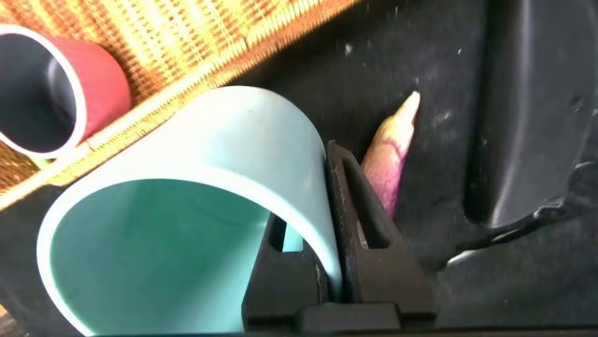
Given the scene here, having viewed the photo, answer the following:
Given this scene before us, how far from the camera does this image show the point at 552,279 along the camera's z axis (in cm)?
25.5

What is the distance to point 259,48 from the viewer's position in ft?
0.729

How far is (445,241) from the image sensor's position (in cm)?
26.0

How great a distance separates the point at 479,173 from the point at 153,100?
0.233 meters

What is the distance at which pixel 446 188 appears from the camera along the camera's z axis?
0.247 meters

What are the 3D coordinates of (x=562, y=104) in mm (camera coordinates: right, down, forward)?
(171, -40, 189)

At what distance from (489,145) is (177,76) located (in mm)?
241

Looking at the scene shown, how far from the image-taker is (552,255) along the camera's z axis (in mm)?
248

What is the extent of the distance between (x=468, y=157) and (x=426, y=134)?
0.039 meters

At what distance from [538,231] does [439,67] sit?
158 mm

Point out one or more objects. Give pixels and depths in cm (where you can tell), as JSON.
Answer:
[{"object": "red cup", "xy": [56, 88], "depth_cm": 25.6}, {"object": "light teal cup", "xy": [177, 200]}]

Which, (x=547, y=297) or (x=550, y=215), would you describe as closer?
(x=550, y=215)

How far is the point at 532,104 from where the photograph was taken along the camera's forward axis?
0.624ft

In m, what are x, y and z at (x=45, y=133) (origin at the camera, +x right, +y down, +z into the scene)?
(-0.199, -0.027, 0.240)

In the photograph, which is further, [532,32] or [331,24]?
[331,24]

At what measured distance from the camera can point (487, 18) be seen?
20.7 centimetres

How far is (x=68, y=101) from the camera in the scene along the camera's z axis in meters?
0.259

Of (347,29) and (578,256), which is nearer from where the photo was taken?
(347,29)
